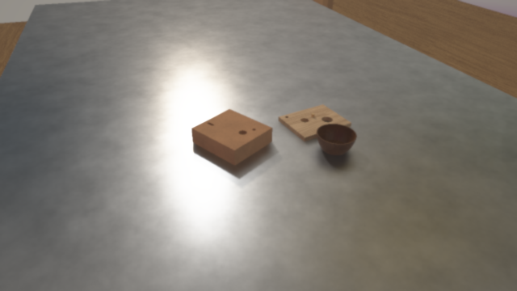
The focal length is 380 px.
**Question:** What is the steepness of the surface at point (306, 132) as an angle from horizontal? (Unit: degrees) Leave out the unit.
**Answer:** 1

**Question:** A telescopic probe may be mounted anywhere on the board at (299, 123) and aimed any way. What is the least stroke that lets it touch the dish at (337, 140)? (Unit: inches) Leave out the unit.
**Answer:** 0.5

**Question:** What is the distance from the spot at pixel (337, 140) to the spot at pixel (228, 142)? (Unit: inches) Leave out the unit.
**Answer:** 8.0

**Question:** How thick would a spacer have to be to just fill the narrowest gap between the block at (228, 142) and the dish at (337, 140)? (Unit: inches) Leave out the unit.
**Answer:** 3.0

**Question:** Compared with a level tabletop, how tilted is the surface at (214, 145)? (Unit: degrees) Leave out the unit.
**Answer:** 89

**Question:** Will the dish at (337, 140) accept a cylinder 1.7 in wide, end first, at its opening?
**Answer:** yes

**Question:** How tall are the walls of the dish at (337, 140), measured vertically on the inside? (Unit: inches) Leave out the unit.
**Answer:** 1.1

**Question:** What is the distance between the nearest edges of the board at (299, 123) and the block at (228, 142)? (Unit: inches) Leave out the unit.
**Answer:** 2.0

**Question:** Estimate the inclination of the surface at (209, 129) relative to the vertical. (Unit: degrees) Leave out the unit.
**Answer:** 89

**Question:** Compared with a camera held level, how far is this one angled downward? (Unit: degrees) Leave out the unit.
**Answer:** 33

